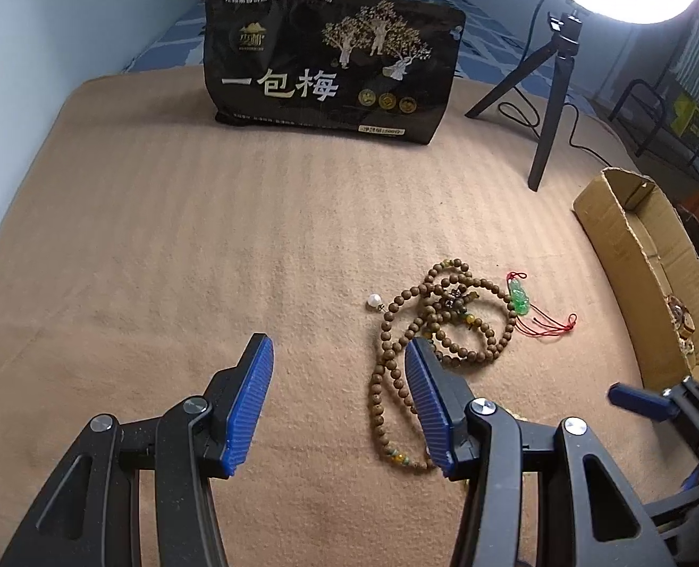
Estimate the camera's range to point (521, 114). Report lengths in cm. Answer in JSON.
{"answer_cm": 39.7}

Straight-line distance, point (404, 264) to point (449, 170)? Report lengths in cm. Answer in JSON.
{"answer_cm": 12.9}

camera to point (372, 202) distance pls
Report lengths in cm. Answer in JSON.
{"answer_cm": 26.7}

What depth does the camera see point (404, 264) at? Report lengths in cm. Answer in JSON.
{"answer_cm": 24.1}

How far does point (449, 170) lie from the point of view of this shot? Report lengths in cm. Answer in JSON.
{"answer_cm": 30.2}

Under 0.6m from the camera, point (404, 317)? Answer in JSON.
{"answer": true}

